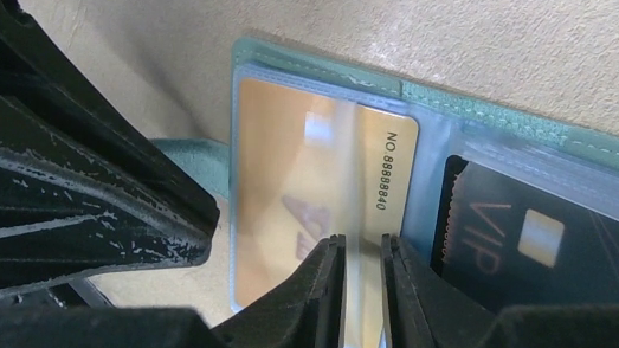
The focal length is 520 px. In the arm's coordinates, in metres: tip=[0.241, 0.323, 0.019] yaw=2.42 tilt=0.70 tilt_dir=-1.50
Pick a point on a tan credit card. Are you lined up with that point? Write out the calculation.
Tan credit card: at (326, 149)
Spot straight below the gripper: (374, 251)
Error right in the image ≈ -0.014 m
Error up in the image ≈ 0.030 m
Image right, in the arm's axes = (cos(yaw), sin(yaw)) = (cos(2.42), sin(2.42)) = (-0.751, 0.661)
Image up, in the arm's axes = (-sin(yaw), cos(yaw)) = (-0.661, -0.751)
Move = error right · image right + error up · image up = -0.014 · (-0.751, 0.661) + 0.030 · (-0.661, -0.751) = (-0.009, -0.032) m
Target = tip + move = (0.241, 0.323) + (-0.009, -0.032) = (0.232, 0.291) m
Distance to move = √((-0.009)² + (-0.032)²) = 0.033 m
Lined up (within 0.02 m)? 0.033 ≥ 0.02, so no
